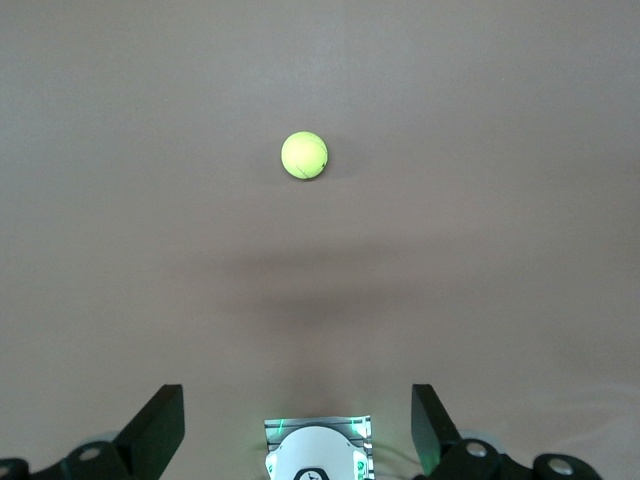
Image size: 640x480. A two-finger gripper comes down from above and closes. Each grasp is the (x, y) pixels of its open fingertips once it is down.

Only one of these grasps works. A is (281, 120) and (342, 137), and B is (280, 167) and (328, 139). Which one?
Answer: B

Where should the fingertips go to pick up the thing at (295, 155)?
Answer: [[293, 127], [316, 182]]

